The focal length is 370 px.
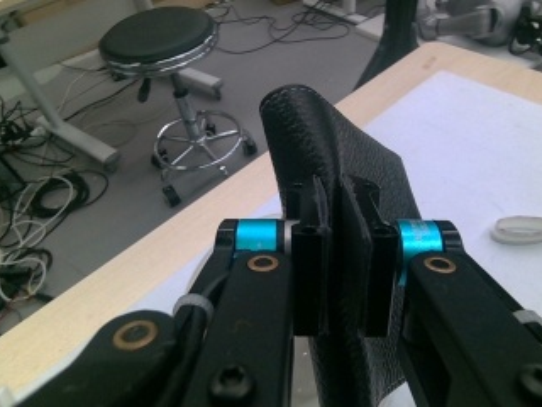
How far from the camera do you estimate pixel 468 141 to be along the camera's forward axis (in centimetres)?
41.0

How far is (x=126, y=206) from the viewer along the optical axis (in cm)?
130.0

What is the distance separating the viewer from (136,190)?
1.339 m

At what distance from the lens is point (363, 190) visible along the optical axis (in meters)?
0.104

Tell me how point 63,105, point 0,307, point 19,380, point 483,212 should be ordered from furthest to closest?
1. point 63,105
2. point 0,307
3. point 483,212
4. point 19,380

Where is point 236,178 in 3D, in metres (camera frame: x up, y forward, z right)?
(0.030, 0.445, -0.041)

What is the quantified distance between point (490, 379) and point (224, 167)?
1.294 metres

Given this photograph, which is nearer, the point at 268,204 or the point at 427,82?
the point at 268,204

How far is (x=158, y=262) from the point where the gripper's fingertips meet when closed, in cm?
28.9

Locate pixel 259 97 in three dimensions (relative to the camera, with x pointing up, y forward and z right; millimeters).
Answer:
(471, 1637, -47)

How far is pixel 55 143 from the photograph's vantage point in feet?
5.210

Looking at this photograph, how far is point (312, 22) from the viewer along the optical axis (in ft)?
6.859

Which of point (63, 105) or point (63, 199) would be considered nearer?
point (63, 199)

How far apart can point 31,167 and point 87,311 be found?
55.92 inches

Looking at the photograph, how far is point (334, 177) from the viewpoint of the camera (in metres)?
0.113

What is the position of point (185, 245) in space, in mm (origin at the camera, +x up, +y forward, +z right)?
(-42, 376, -85)

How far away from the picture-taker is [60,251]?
3.950 feet

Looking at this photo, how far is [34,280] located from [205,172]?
619mm

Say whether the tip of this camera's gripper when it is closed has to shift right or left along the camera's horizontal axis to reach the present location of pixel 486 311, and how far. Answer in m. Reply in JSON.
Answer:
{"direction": "right", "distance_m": 0.018}

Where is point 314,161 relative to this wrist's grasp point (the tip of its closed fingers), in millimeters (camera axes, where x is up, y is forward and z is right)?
(19, 2, -5)

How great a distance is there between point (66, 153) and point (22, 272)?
1.831ft

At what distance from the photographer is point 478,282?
0.217 ft

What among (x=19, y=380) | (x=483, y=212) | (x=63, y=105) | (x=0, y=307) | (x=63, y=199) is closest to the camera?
(x=19, y=380)

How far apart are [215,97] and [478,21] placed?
1.202m

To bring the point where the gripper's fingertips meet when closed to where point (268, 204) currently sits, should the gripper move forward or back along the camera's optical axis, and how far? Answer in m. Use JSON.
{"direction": "forward", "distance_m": 0.285}

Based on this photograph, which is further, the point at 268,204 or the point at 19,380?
the point at 268,204

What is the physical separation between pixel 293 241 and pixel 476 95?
48.7 cm
